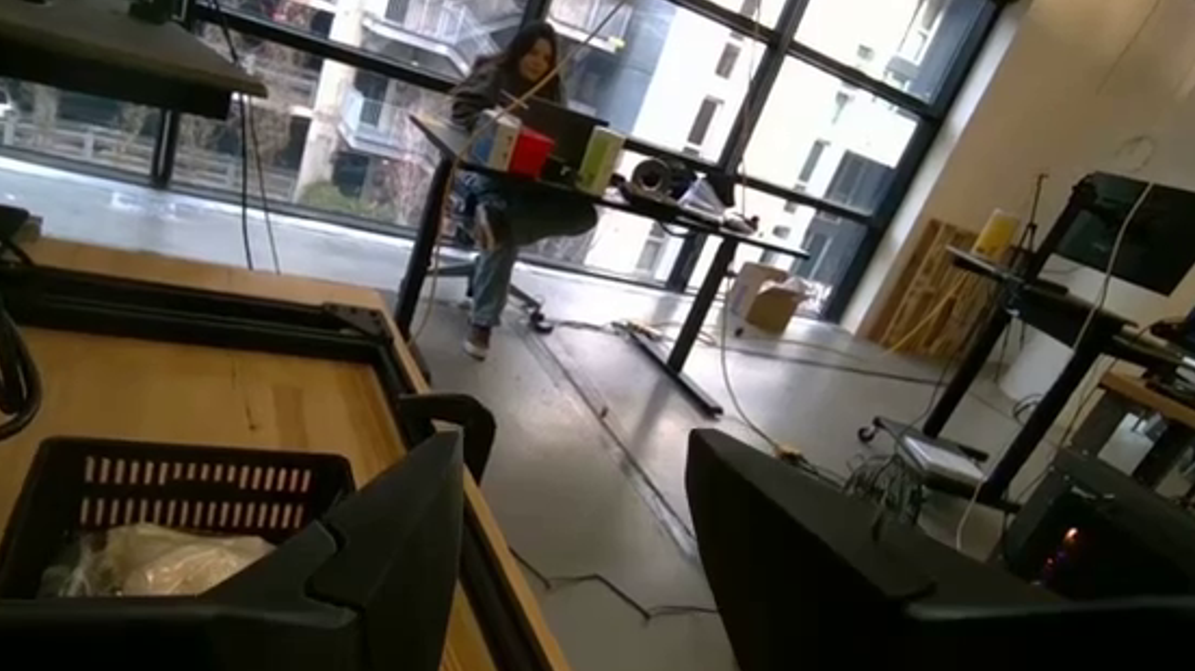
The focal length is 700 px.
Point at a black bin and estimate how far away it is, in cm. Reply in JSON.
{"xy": [104, 483], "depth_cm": 36.5}
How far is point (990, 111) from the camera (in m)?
4.552
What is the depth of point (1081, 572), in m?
2.111
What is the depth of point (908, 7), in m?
4.286
